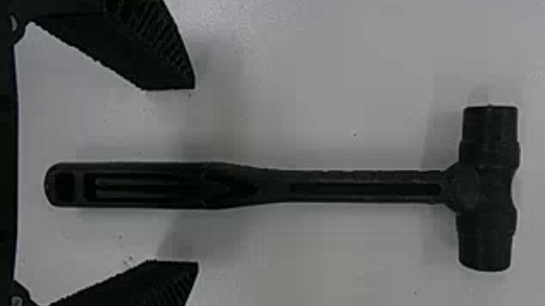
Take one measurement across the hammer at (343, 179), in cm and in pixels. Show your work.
True size ≈ 19.5 cm
Edge pixels: (60, 164), (511, 189)
Size in pixels = √((511 - 60)² + (189 - 164)²) = 452 px
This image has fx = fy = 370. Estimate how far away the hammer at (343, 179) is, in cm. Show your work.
Distance = focal length · true size / size in pixels = 370 · 19.5 / 452 = 16.0 cm
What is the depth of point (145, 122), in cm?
17.4
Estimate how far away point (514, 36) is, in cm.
16.6
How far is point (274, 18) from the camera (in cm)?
16.7
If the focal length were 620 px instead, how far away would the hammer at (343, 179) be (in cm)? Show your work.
Distance = focal length · true size / size in pixels = 620 · 19.5 / 452 = 26.7 cm
